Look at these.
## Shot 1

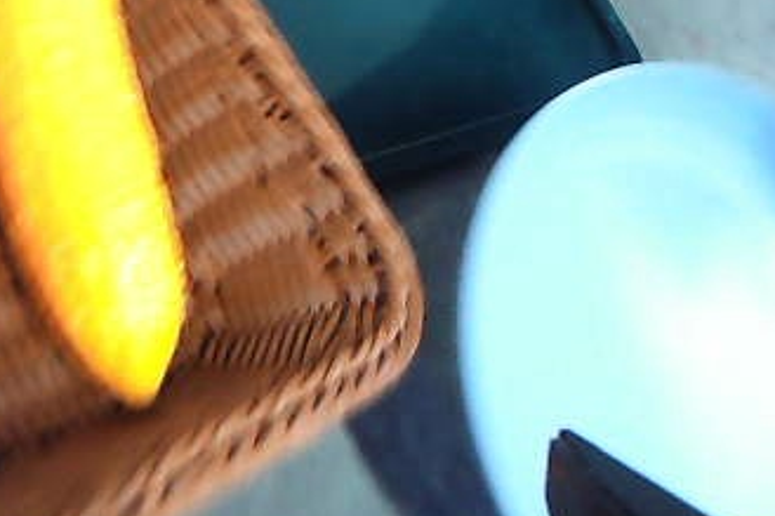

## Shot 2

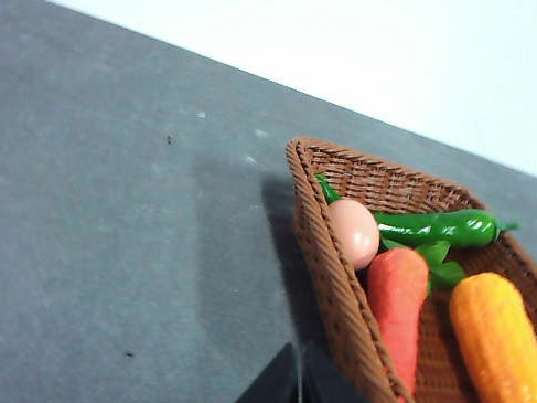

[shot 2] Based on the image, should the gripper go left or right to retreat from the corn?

left

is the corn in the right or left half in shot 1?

left

